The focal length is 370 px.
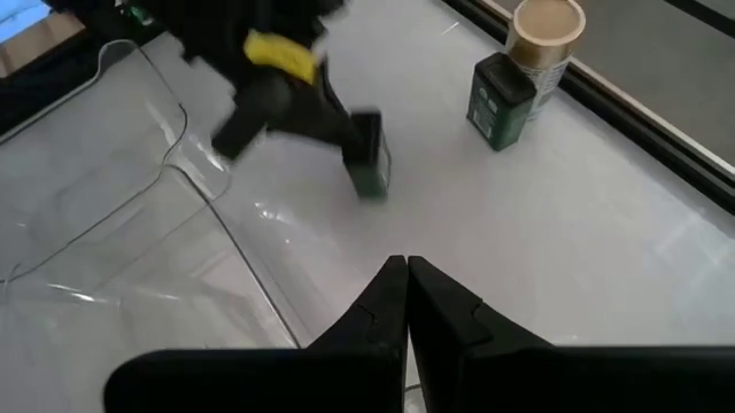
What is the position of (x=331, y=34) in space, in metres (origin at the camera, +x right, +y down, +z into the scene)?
(-0.053, -0.230, 0.493)

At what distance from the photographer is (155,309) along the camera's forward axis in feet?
1.262

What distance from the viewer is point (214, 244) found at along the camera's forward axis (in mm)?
402

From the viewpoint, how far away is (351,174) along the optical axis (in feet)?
1.128

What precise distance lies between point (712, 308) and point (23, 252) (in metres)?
0.713

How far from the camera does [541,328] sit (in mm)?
330

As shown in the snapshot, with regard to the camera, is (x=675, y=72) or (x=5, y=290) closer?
(x=5, y=290)

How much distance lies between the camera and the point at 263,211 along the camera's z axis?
0.410 metres

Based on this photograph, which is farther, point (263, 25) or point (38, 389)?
point (38, 389)

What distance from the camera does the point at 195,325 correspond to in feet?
1.222

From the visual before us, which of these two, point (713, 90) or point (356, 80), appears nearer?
point (356, 80)

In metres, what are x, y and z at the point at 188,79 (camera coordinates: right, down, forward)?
(-0.245, -0.172, 0.497)

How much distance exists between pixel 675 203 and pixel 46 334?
653 millimetres

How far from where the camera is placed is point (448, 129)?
1.364 feet

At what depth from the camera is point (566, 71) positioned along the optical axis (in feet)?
1.341

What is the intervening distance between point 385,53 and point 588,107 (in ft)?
0.798

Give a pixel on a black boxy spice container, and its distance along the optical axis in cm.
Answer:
(368, 155), 32.1 cm

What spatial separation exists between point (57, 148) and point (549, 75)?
1.954 ft
